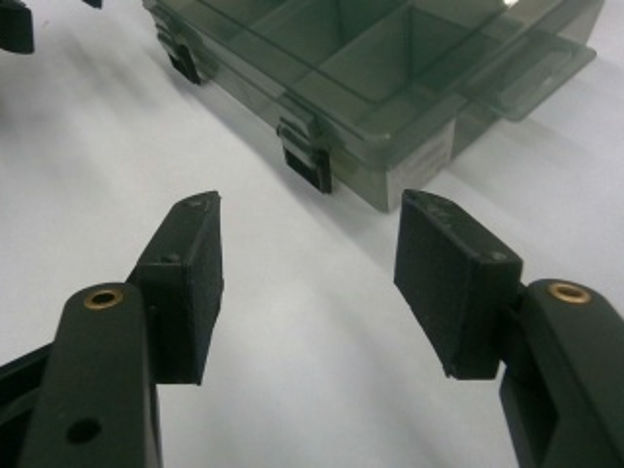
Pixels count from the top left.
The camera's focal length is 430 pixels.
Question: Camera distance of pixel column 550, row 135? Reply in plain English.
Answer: The camera sees pixel column 550, row 135 at a depth of 7.1 inches.

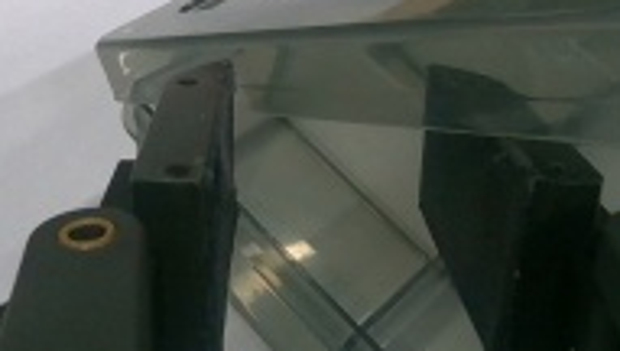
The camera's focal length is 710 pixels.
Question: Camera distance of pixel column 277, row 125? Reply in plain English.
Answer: The camera sees pixel column 277, row 125 at a depth of 7.6 inches.

